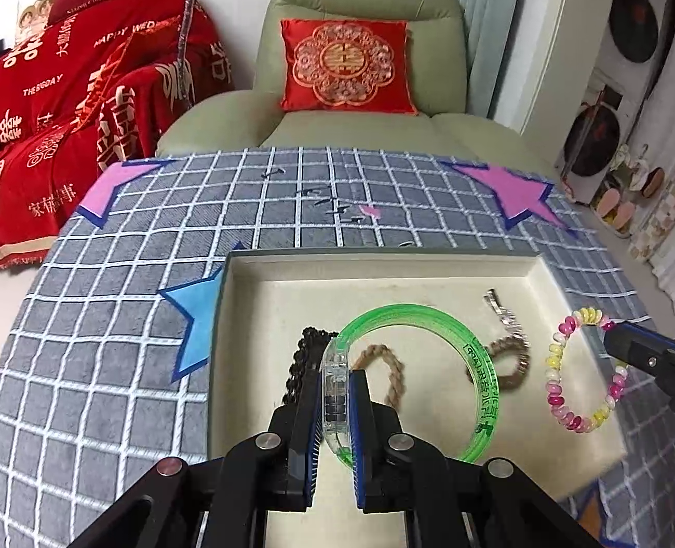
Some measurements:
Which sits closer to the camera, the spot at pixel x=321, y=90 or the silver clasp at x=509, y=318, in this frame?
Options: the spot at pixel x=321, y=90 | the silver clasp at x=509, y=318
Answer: the silver clasp at x=509, y=318
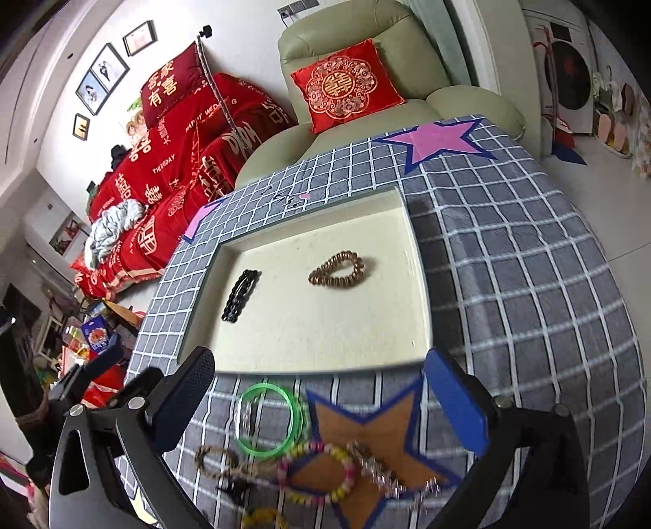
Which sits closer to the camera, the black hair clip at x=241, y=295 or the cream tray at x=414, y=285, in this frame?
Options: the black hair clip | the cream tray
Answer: the cream tray
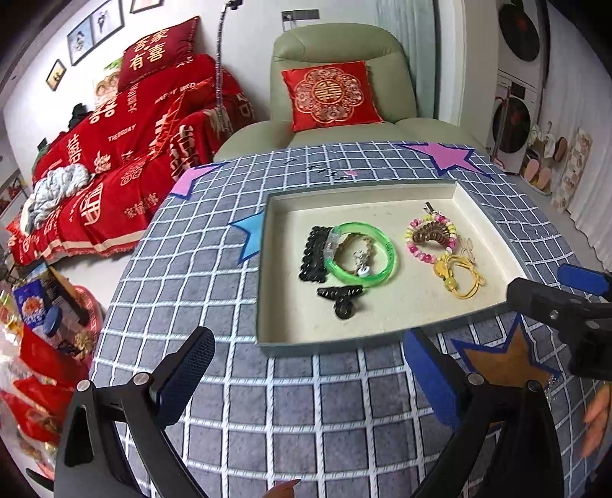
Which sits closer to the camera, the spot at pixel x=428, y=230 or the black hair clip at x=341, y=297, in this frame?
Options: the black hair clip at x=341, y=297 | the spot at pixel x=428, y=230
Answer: the black hair clip at x=341, y=297
